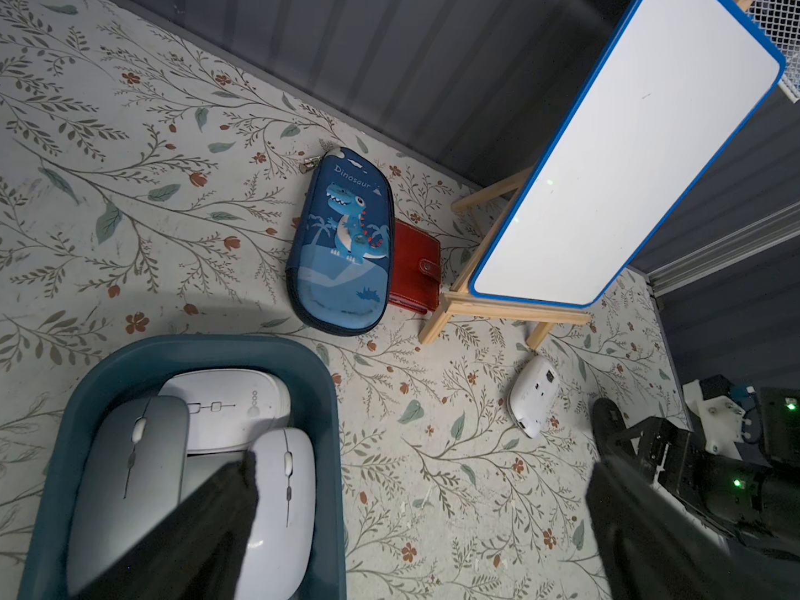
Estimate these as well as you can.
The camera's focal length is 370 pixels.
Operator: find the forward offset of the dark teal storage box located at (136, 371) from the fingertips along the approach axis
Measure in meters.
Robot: about 0.141 m
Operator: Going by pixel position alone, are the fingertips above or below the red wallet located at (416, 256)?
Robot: below
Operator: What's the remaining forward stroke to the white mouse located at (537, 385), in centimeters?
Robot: about 29.4 cm
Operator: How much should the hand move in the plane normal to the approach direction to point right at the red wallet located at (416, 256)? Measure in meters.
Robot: left by 0.001 m, then down by 0.110 m
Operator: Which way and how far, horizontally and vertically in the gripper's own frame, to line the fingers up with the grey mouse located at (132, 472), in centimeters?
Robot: left by 17.7 cm, then down by 12.2 cm
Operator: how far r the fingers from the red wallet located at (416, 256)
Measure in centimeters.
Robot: about 37.6 cm
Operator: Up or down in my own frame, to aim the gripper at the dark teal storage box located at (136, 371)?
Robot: down
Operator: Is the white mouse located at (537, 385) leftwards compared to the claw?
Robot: no
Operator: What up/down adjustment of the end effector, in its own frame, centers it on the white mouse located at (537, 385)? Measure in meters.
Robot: down by 0.247 m
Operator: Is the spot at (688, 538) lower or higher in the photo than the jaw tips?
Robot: lower
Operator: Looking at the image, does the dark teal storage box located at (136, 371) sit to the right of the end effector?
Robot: no
